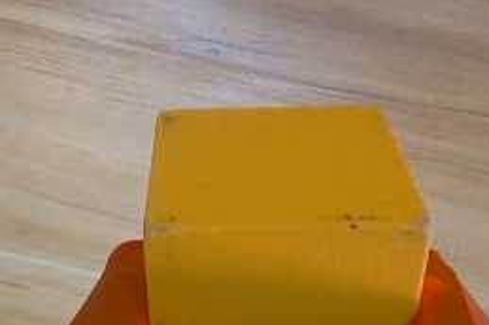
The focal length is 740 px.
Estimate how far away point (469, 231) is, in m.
0.278
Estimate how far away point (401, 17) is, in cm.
23.9
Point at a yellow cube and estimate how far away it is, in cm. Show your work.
Position in the image: (286, 212)
Opposite edges: (146, 264), (423, 264)
Span in pixels = 423 − 146 = 277 px
Real span ≈ 4.3 cm
Depth = focal length × real span / span in pixels = 740 × 4.3 / 277 = 11.5 cm
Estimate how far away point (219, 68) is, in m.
0.251
